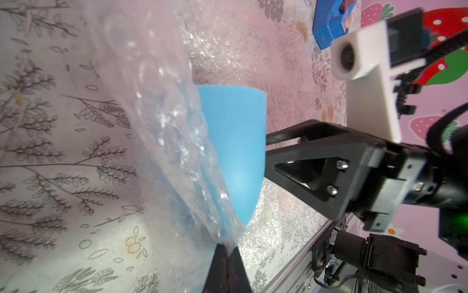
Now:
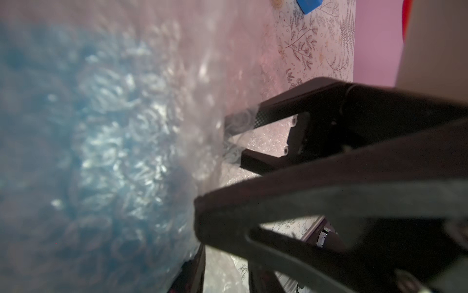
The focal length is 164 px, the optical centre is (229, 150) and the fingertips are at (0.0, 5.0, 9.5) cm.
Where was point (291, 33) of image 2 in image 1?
[312, 64]
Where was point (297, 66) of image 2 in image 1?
[316, 88]
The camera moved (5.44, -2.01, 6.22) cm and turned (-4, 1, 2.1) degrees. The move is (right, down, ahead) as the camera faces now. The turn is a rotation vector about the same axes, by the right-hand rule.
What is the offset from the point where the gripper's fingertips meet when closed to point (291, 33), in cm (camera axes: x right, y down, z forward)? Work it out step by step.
Match in image 1: (312, 64)
Lens distortion: small
Corrected for the turn = (312, 64) rotated by (4, -1, -2.1) degrees = (308, 47)
Parallax in x = 308 - 291 = 17 px
Pixels from centre = 308 - 229 = 79 px
Depth = (focal length * move right - pixels from centre * move ahead) / parallax = (164 * 5.44 - 79 * 6.22) / 17 = (892.16 - 491.38) / 17 = 400.78 / 17 = 23.6 cm
Right of the camera ~ 9.0 cm
Down from the camera ~ -15.8 cm
Offset = (right, down, depth) - fingertips = (9.0, -15.8, 23.6) - (0.0, 5.0, 9.5) = (9.0, -20.8, 14.1) cm
Between the fingers? no
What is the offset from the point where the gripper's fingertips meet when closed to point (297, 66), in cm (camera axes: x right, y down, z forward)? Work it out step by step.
Match in image 1: (316, 88)
Lens distortion: small
Corrected for the turn = (316, 88) rotated by (4, -1, -2.1) degrees = (312, 72)
Parallax in x = 312 - 297 = 15 px
Pixels from centre = 312 - 229 = 83 px
Depth = (focal length * move right - pixels from centre * move ahead) / parallax = (164 * 5.44 - 83 * 6.22) / 15 = (892.16 - 516.26) / 15 = 375.9 / 15 = 25.1 cm
Right of the camera ~ 10.5 cm
Down from the camera ~ -12.1 cm
Offset = (right, down, depth) - fingertips = (10.5, -12.1, 25.1) - (0.0, 5.0, 9.5) = (10.5, -17.1, 15.6) cm
Between the fingers? no
